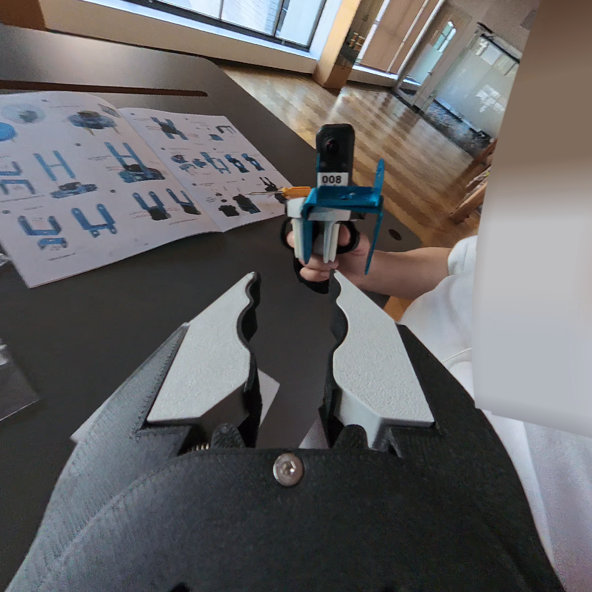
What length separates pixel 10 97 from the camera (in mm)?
315

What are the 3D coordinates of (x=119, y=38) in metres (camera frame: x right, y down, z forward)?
(-1.832, -2.672, 2.573)

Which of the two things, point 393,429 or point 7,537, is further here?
point 7,537

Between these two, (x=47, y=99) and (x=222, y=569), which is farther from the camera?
(x=47, y=99)

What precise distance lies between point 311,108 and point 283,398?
489.9 cm

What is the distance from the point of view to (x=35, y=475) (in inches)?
6.51

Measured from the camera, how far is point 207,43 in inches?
127.15

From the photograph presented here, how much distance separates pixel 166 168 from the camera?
371 millimetres

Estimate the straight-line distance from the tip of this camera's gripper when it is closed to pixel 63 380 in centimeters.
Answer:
20.6

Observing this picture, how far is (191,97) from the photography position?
1.716 feet

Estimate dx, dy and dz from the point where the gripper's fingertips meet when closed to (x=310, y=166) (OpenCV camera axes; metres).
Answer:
(0.034, -0.287, 0.428)

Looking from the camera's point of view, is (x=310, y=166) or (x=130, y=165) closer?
(x=130, y=165)

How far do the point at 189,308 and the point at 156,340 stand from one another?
0.046 metres

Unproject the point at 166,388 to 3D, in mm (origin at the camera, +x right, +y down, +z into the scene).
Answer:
(-37, 26, 71)

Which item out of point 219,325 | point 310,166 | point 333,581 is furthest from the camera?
point 310,166

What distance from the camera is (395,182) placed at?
3.802 meters

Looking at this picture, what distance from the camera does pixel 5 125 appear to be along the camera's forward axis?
0.968ft

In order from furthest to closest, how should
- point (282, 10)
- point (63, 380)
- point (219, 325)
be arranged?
point (282, 10)
point (63, 380)
point (219, 325)

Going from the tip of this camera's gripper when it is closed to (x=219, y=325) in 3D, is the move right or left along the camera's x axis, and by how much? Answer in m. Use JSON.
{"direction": "left", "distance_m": 0.028}

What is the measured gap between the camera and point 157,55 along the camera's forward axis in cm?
56.4

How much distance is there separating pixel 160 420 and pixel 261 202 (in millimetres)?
412

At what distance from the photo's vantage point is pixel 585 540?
0.137m

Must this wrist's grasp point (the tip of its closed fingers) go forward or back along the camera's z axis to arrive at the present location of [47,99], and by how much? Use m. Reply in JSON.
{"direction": "forward", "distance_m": 0.179}

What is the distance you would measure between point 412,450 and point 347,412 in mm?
18

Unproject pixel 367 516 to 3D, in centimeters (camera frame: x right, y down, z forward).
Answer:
(1.3, 3.9, 4.4)

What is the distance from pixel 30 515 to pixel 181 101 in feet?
2.082

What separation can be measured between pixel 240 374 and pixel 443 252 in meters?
0.413
